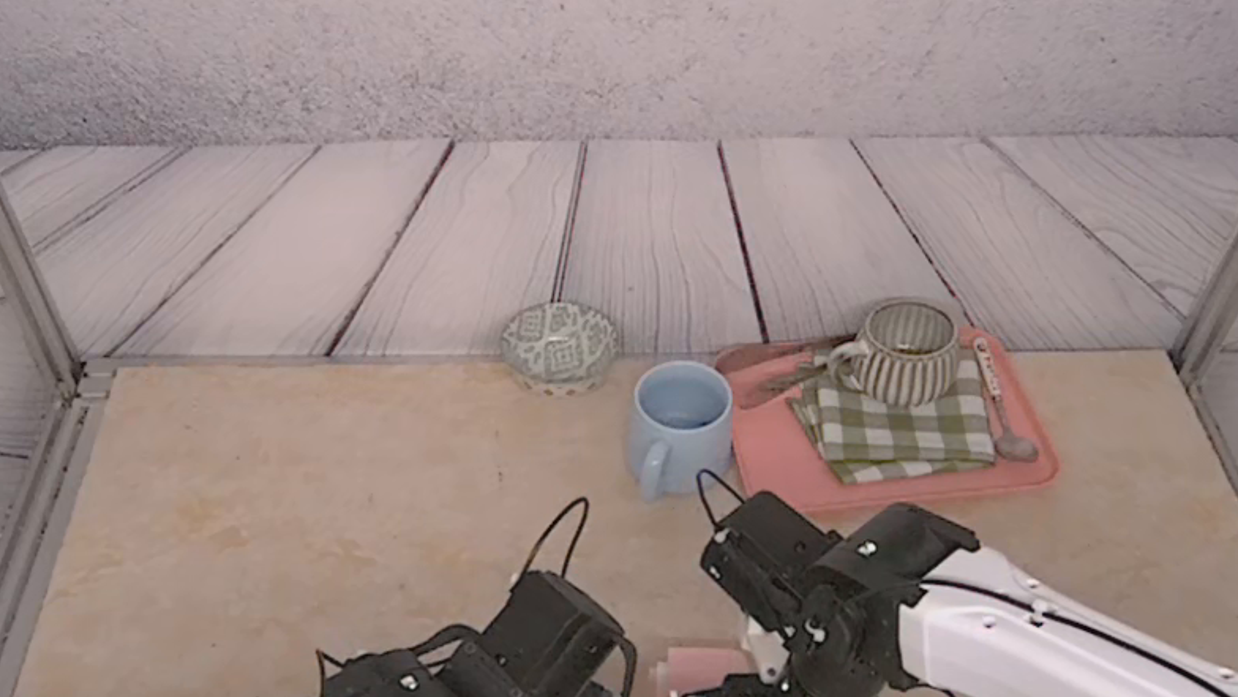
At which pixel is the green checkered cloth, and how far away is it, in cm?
(859, 440), 114.7 cm
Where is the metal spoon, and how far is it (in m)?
(1014, 451), 1.144 m
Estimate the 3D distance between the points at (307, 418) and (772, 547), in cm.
64.2
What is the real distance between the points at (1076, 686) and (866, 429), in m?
0.650
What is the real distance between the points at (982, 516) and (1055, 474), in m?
0.084
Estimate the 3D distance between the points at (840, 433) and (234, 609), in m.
0.588
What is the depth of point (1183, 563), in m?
1.072
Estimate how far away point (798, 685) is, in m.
0.716
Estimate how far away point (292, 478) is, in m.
1.150
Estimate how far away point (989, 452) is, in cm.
113.7
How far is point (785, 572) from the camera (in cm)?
67.6
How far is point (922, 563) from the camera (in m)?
0.603
